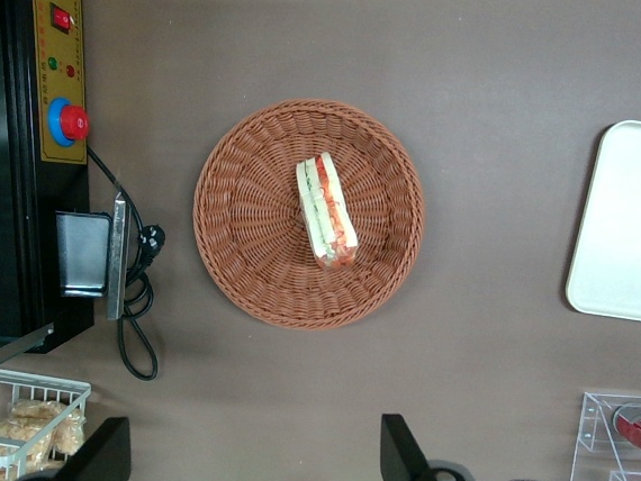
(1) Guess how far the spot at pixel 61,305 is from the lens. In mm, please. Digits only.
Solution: 539
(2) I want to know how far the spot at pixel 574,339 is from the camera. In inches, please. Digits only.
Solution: 24.3
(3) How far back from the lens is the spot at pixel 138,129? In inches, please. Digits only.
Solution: 23.1
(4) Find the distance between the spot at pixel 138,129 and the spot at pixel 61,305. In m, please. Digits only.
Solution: 0.248
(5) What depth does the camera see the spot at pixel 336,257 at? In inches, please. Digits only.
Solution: 19.3
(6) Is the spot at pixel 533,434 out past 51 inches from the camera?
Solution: No
